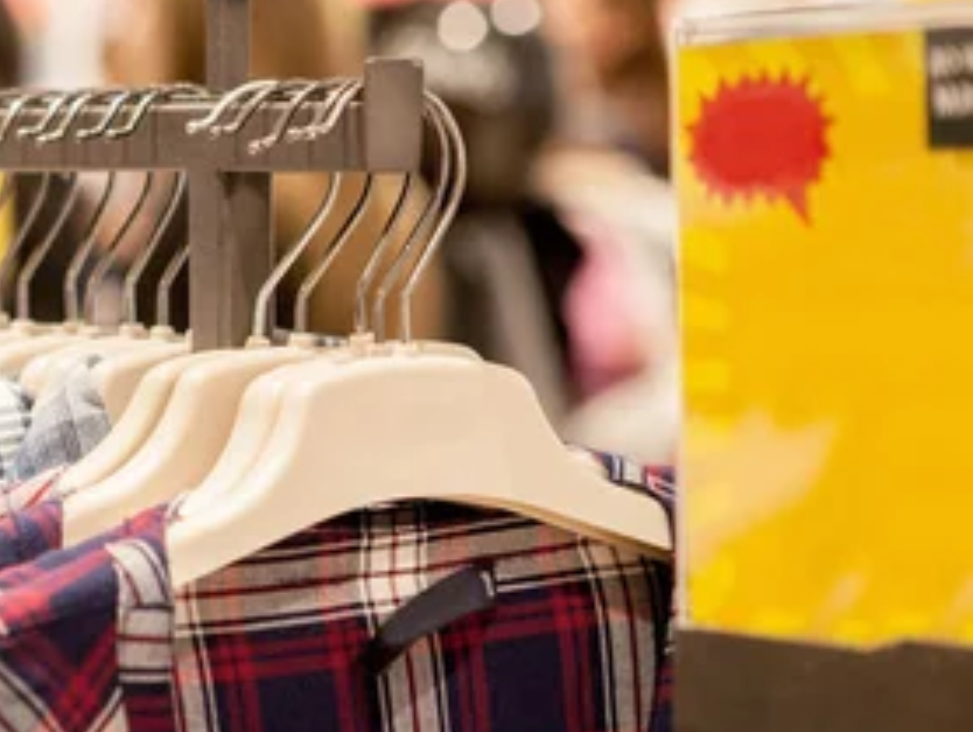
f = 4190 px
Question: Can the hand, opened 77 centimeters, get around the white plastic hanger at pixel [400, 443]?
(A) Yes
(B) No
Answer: A

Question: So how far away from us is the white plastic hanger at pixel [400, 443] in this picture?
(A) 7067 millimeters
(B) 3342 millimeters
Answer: B

